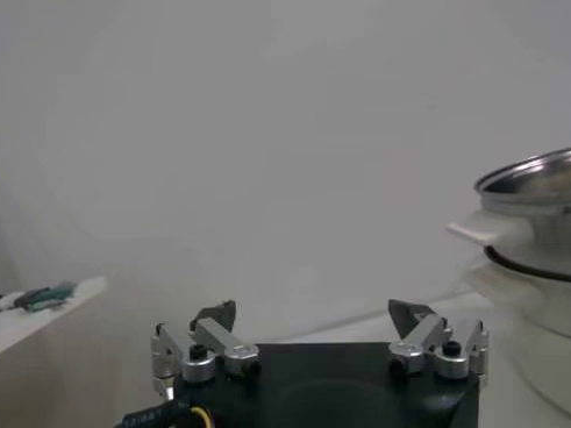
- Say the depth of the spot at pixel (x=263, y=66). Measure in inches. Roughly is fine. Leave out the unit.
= 25
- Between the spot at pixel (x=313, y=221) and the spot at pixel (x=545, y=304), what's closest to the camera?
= spot at pixel (x=545, y=304)
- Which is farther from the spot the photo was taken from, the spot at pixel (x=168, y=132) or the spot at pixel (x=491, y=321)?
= spot at pixel (x=168, y=132)
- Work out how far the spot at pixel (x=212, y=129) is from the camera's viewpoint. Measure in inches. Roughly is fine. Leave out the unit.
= 25
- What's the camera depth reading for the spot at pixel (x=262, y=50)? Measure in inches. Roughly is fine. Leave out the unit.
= 24
